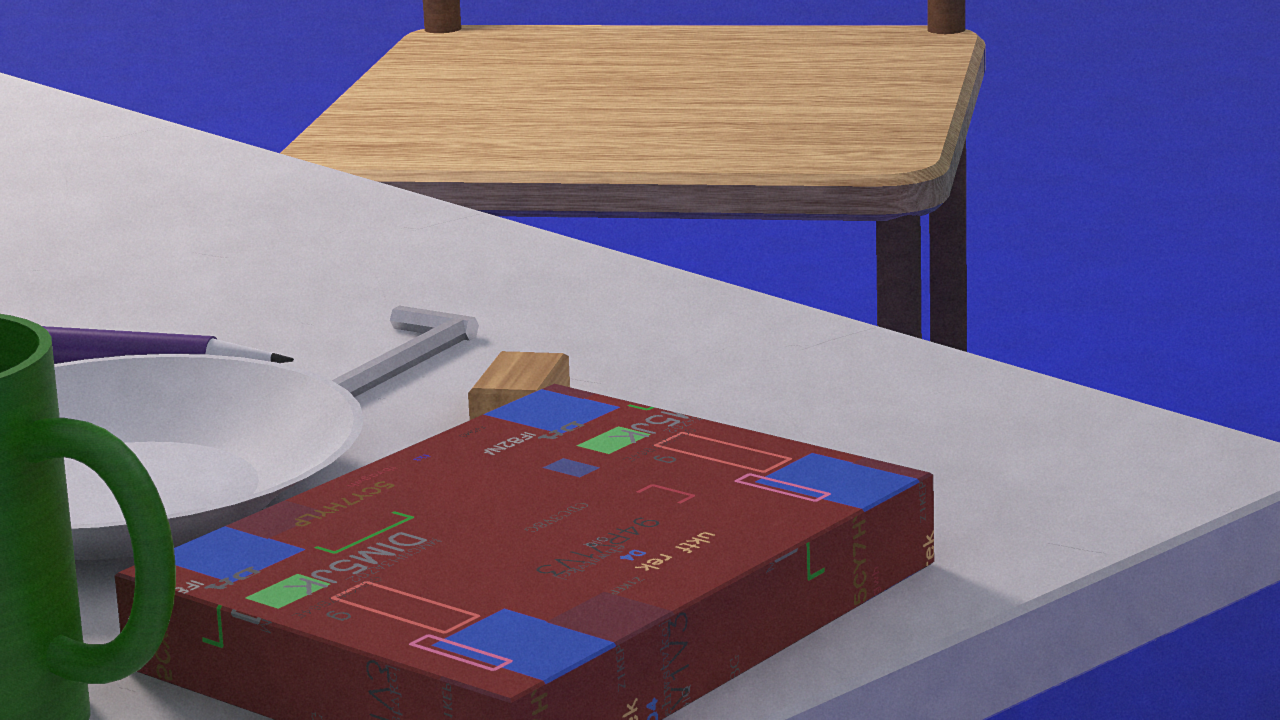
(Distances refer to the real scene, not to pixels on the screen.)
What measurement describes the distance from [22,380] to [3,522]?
0.04m

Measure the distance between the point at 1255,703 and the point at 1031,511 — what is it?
4.504 ft

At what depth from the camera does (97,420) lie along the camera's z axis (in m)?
1.00

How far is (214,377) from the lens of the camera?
1.00 meters

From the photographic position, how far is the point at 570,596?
2.617ft

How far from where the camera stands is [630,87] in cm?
214.1

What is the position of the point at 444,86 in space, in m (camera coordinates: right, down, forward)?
(-0.137, -0.191, 2.165)

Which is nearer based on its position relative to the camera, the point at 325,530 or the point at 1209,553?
the point at 325,530

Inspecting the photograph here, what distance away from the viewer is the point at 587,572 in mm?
812

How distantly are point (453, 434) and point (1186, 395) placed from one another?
6.622ft

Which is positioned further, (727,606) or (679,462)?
(679,462)

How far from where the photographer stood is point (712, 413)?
3.305 ft

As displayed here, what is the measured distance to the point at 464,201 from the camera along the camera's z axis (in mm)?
1952

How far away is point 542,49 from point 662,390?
4.120 feet

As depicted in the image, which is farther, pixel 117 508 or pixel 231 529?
pixel 117 508

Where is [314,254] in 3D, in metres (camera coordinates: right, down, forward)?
(-0.126, -0.041, 1.195)

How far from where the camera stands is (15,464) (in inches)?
29.88
